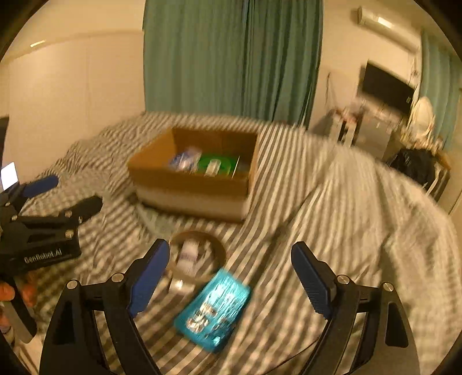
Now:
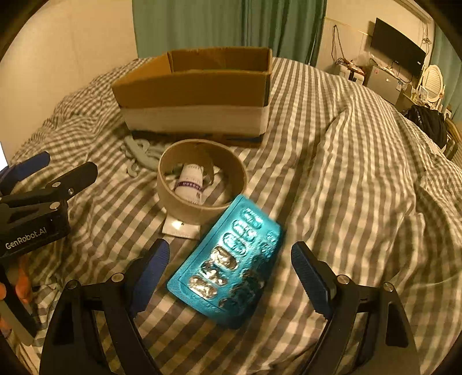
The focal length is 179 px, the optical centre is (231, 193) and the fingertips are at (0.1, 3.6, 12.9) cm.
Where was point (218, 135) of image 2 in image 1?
[210, 216]
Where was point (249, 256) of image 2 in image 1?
[224, 309]
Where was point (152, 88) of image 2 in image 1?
[160, 177]
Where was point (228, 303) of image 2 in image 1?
[210, 336]
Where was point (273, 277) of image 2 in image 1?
[240, 322]
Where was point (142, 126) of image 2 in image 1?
[151, 199]
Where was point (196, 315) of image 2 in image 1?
[189, 342]
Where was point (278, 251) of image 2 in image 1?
[245, 306]
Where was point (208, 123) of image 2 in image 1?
[203, 206]
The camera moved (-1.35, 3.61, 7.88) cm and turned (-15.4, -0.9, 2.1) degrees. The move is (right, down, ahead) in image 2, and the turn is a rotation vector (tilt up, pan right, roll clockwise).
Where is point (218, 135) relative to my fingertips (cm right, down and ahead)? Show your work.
In image 1: (210, 216)
Lens distortion: too large to triangulate
Depth ≈ 23.2 cm
Right of the camera ≈ -1.7 cm
Down from the camera ≈ -7.9 cm
Offset = (right, down, depth) − fingertips = (-1.7, -7.9, 23.2) − (0.1, 3.6, 12.9) = (-1.8, -11.5, 10.3) cm
Between the fingers? no
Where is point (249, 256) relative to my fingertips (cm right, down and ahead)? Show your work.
In image 1: (224, 309)
Lens distortion: noticeable, but triangulation still works here
Without the rotation = (224, 309) rotated by (15.4, 0.9, -2.1) degrees = (230, 250)
Shift in x = 230 − 249 = -19 px
Pixels from centre = 230 − 231 = -1 px
Depth = (focal length × move right − pixels from centre × move ahead) / shift = (179 × (-1.35) − (-1) × 7.88) / (-19) = (-241.65 − (-7.88)) / (-19) = -233.77 / (-19) = 12.3 cm
Right of the camera ≈ 1.3 cm
Down from the camera ≈ 4.6 cm
Offset = (right, down, depth) − fingertips = (1.3, 4.6, 12.3) − (0.1, 3.6, 12.9) = (1.2, 1.0, -0.6) cm
Between the fingers? yes
